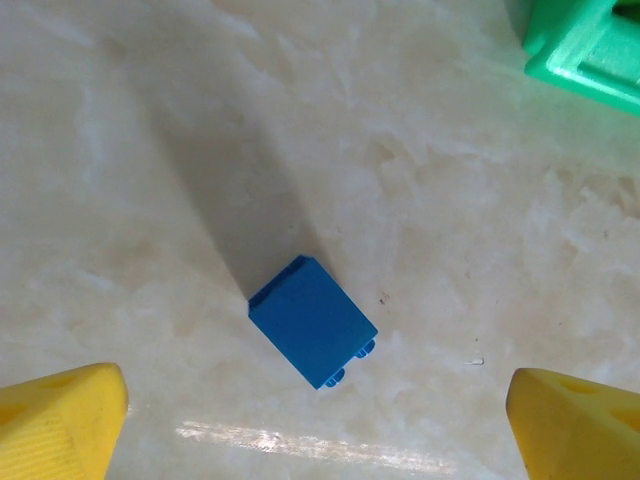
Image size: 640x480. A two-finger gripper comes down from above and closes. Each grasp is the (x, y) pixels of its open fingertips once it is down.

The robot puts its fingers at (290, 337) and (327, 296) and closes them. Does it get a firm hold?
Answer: No

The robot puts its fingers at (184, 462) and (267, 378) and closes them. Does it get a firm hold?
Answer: No

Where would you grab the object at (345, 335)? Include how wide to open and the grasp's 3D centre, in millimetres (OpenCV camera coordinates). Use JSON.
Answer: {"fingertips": [[260, 361], [356, 273]], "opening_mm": 55, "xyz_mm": [-2, 31, 167]}

